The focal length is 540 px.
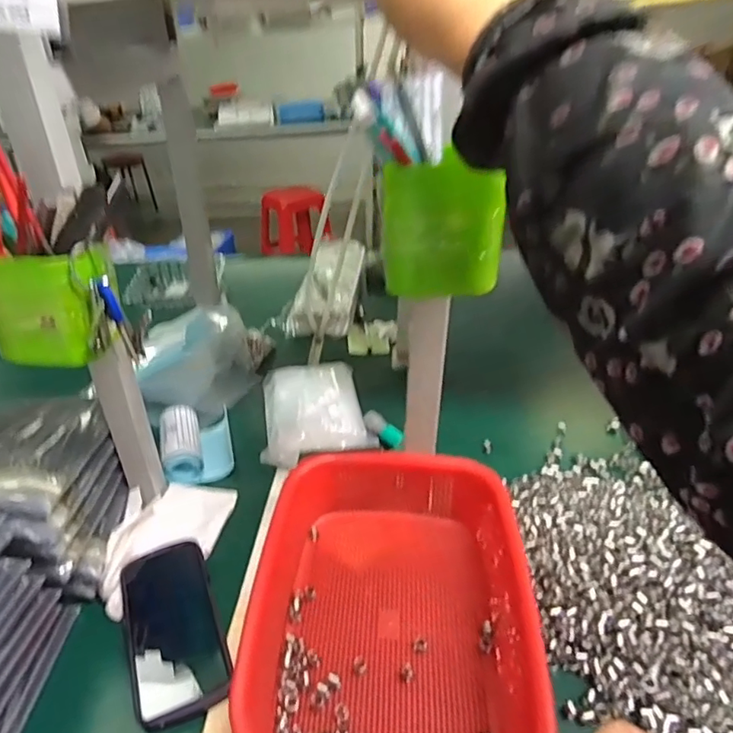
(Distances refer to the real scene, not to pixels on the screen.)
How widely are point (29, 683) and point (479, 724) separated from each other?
360mm

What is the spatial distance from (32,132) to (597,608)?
22.64 inches

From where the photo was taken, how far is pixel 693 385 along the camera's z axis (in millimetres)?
196

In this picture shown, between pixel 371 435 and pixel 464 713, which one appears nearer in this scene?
pixel 464 713

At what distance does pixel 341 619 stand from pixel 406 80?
40.0 centimetres

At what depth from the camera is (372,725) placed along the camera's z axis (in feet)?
1.234

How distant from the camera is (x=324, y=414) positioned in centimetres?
65.0

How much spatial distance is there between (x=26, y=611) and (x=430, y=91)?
1.589 feet

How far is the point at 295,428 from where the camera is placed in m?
0.642

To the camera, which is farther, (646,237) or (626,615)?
(626,615)

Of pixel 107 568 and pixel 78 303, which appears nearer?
pixel 78 303

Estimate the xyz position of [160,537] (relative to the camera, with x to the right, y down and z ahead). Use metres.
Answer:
(-0.219, 0.182, 0.536)

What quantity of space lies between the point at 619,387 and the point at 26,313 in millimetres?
374

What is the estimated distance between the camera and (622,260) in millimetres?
210

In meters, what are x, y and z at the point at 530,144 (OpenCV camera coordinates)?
(0.066, -0.090, 0.240)

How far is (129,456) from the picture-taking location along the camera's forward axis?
552 mm

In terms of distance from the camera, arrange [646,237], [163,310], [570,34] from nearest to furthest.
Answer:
1. [646,237]
2. [570,34]
3. [163,310]

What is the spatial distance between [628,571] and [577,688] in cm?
10.6

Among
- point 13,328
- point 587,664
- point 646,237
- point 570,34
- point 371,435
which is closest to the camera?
point 646,237

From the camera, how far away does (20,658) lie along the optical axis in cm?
39.0

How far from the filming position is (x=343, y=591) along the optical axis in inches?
18.60

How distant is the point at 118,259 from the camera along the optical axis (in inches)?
65.26

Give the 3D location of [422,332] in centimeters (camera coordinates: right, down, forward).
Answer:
(4.4, -2.7, 47.2)
